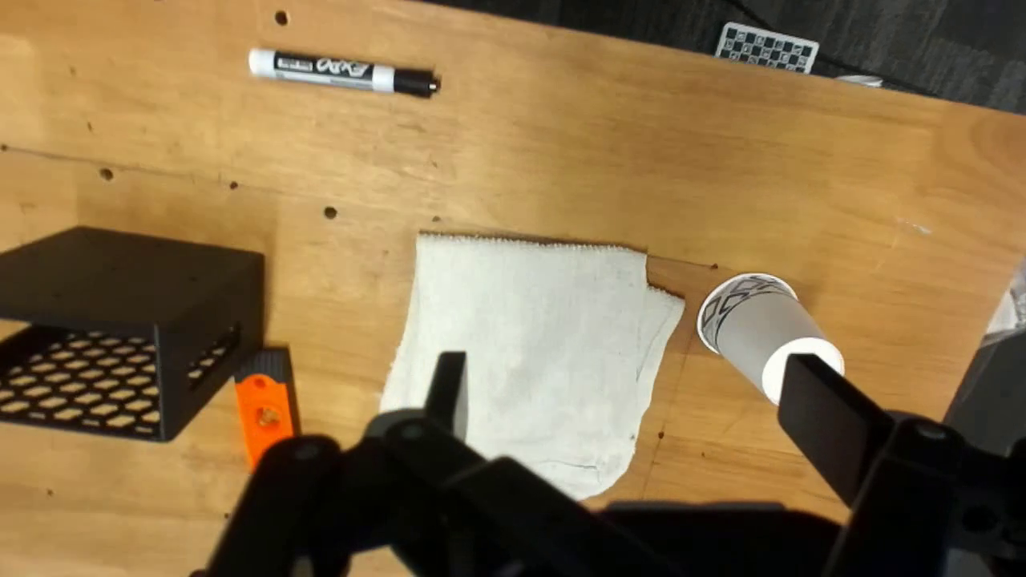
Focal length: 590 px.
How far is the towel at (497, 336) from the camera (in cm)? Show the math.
Actual size ≈ 20.8 cm
Edges: (409, 306), (652, 390)
Size in pixels = √((652 - 409)² + (390 - 306)²) = 257 px
Distance = focal length · actual size / size in pixels = 590 · 20.8 / 257 = 47.8 cm
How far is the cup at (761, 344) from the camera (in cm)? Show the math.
Actual size ≈ 6.2 cm
Edges: (733, 366), (806, 311)
Size in pixels = √((806 - 733)² + (366 - 311)²) = 91 px
Distance = focal length · actual size / size in pixels = 590 · 6.2 / 91 = 40.2 cm
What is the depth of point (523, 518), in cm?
8.4
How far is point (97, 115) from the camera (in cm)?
40.6
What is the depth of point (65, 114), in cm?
40.5
